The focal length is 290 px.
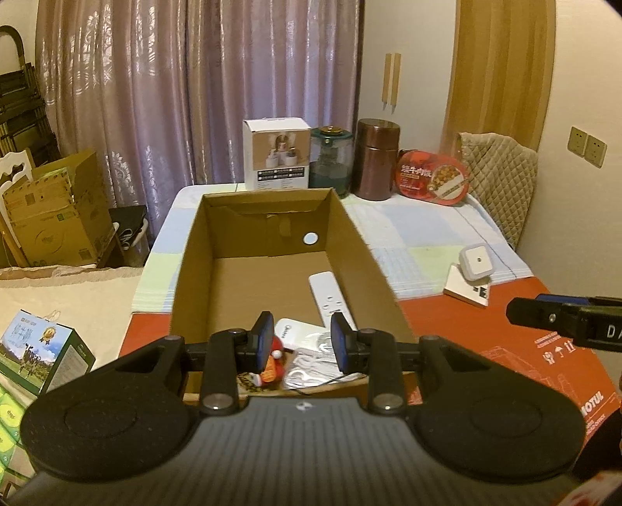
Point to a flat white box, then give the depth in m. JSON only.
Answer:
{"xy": [466, 290], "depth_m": 0.458}

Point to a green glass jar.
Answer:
[331, 159]

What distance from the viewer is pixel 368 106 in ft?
4.178

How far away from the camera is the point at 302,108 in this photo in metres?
1.382

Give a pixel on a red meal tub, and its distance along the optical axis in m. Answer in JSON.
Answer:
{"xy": [432, 177], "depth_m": 0.701}

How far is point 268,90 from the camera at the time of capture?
4.313 ft

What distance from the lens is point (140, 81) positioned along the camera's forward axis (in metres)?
1.150

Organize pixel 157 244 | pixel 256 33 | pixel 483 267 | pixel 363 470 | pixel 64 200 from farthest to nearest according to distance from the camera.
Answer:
pixel 256 33 → pixel 64 200 → pixel 157 244 → pixel 483 267 → pixel 363 470

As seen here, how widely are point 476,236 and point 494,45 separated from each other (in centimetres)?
61.1

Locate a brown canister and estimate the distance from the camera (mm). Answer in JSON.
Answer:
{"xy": [378, 157], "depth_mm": 661}

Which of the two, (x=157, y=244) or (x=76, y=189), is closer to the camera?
(x=157, y=244)

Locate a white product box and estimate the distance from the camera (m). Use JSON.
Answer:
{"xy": [277, 154], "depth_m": 0.600}

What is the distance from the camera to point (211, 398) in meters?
0.061

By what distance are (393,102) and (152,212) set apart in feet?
4.764

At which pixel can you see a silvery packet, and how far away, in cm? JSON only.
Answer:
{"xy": [311, 369], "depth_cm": 31.6}

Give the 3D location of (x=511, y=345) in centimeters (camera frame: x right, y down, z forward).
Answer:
(32.9, 15.4, 35.7)

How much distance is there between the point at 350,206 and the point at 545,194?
2.737ft

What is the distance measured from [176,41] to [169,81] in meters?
0.222

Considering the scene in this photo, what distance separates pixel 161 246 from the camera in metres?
0.528

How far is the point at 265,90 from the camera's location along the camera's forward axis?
1316 millimetres

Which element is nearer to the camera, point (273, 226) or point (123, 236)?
point (273, 226)

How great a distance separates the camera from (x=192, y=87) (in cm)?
119.4

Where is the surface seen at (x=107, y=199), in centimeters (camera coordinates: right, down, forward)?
(-122.1, -30.0, 149.6)
